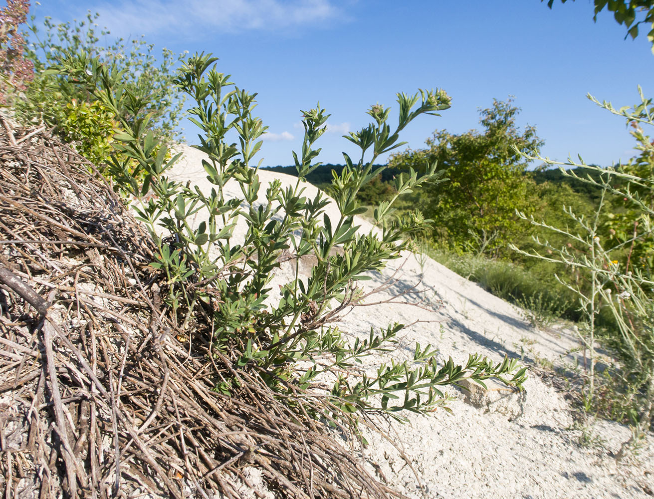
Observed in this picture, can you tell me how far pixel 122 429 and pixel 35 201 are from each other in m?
1.00

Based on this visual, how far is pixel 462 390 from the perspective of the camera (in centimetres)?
262

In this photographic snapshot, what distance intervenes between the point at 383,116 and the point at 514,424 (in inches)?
90.8

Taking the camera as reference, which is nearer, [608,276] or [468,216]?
[608,276]

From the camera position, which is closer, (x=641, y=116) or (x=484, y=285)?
(x=641, y=116)

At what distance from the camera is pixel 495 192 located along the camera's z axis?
448 inches

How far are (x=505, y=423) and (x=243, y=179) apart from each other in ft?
7.64

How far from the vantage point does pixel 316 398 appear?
1.55 m

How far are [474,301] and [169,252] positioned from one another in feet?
15.3

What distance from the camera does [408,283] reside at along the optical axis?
16.4ft

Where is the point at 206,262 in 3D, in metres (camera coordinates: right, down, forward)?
(-0.44, 0.05, 1.41)

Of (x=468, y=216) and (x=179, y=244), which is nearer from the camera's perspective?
(x=179, y=244)

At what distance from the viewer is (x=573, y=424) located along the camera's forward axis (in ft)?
8.41

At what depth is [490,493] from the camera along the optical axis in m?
1.84

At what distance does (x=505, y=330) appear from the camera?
4383 millimetres

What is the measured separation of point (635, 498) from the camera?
1990 mm

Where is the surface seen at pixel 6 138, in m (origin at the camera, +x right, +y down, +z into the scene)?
(-1.55, -0.54, 1.87)

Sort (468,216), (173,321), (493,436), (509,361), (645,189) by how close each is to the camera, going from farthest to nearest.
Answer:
(468,216), (645,189), (493,436), (509,361), (173,321)

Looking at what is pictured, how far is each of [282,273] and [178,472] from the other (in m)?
2.11

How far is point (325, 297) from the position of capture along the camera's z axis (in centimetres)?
129

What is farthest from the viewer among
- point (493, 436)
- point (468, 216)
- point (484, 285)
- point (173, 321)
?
point (468, 216)

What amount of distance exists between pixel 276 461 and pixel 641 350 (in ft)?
10.8

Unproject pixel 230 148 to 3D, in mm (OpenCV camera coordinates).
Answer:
(-323, -338, 1293)
